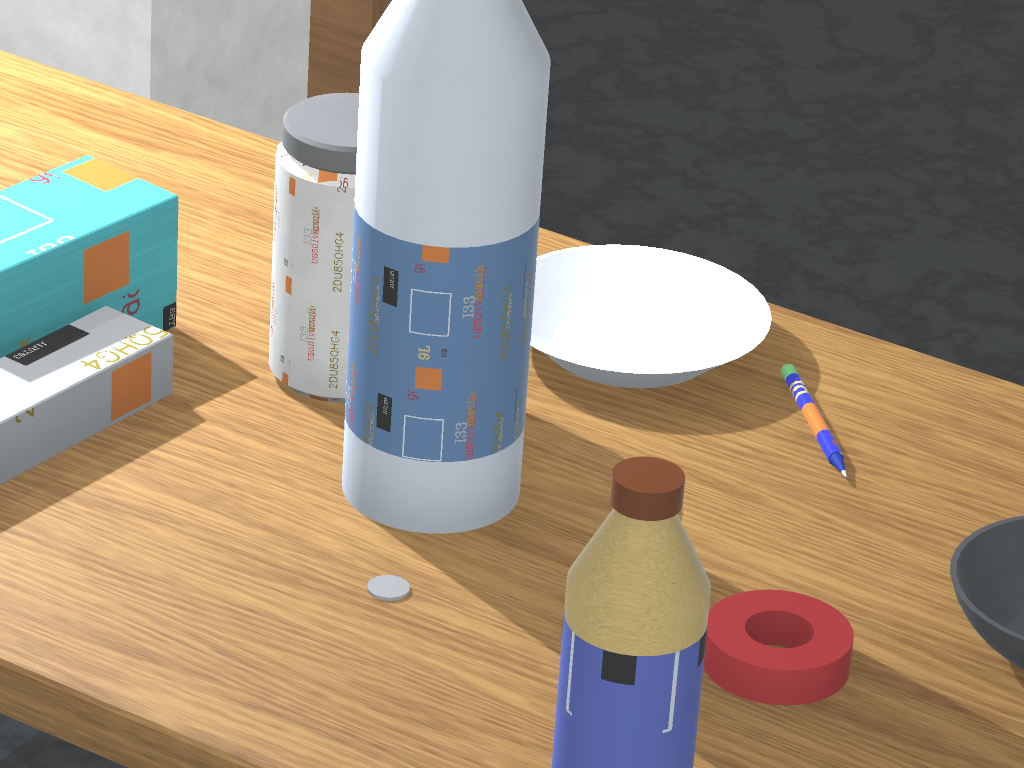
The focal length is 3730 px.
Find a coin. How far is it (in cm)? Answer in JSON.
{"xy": [388, 587], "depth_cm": 175.3}
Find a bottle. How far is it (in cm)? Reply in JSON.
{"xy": [634, 631], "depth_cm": 152.5}
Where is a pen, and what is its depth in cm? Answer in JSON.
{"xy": [813, 417], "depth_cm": 191.2}
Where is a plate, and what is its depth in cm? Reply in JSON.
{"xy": [642, 314], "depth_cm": 200.8}
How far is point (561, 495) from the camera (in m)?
1.842
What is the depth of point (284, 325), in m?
1.898
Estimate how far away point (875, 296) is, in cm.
382.1
